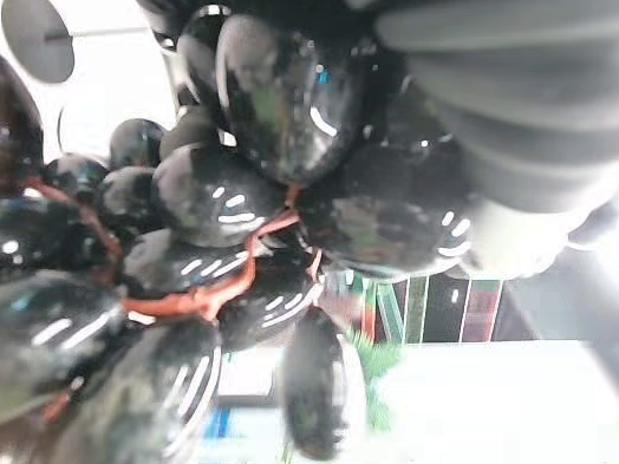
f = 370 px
Which object, point (473, 65) or point (98, 272), has more distance to the camera?
Answer: Point (98, 272).
what depth is point (33, 228) at
Measure in centimeters.
Answer: 6.6 cm.
Can you tell how far point (285, 196) is from the camera? Measure in centimeters.
Answer: 7.7 cm.
depth of point (410, 109)
Measure in centimeters.
Answer: 6.4 cm.
Give me the depth of point (281, 4). Measure in centimeters.
Answer: 5.6 cm.
Depth reading at point (97, 393)? Measure in centimeters.
Answer: 5.7 cm.
